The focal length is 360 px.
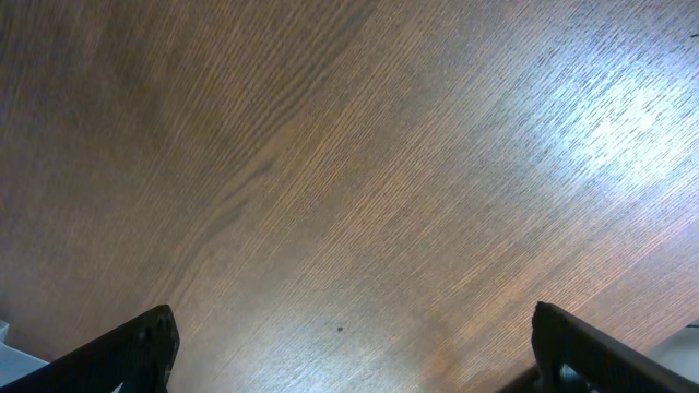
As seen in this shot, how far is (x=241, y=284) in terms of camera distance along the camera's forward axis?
30.7 centimetres

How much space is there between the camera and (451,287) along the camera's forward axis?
0.30 metres

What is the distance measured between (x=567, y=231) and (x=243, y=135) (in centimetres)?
25.9

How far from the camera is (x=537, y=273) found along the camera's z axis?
294 millimetres

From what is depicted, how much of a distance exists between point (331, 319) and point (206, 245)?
127 mm

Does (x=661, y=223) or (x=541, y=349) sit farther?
(x=661, y=223)

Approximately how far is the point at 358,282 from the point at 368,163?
4.23 inches

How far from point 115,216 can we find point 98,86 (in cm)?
10.2

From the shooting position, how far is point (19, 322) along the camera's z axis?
0.33 meters

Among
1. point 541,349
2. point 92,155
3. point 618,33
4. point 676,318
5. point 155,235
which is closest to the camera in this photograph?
point 541,349

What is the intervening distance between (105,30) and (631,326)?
18.80 inches

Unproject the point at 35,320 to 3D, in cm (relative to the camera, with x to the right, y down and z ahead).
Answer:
(-29.4, 11.9, 33.2)

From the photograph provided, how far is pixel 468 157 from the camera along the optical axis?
9.99 inches

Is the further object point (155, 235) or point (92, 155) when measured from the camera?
point (155, 235)

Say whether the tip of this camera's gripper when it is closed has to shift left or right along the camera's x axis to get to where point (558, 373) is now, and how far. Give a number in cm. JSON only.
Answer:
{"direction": "right", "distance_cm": 4.8}

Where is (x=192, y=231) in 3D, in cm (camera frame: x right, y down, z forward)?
(-12.4, 3.0, 28.6)

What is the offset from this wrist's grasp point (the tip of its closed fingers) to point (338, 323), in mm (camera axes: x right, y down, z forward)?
(-7, 82, 228)

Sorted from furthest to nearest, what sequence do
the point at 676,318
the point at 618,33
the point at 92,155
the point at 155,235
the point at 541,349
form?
the point at 676,318 → the point at 155,235 → the point at 92,155 → the point at 618,33 → the point at 541,349

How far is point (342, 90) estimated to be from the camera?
237 millimetres

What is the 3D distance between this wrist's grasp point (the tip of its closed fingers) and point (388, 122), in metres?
0.17

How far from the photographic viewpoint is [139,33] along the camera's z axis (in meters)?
0.23

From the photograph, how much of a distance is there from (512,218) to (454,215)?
0.148ft

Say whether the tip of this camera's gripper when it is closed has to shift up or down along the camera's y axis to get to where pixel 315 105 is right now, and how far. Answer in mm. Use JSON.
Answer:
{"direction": "up", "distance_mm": 96}

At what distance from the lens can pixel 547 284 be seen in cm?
29.8

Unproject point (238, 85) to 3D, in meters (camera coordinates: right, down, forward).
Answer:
(-0.072, -0.074, 0.237)

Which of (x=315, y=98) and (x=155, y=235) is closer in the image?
(x=315, y=98)

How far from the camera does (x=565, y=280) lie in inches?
11.66
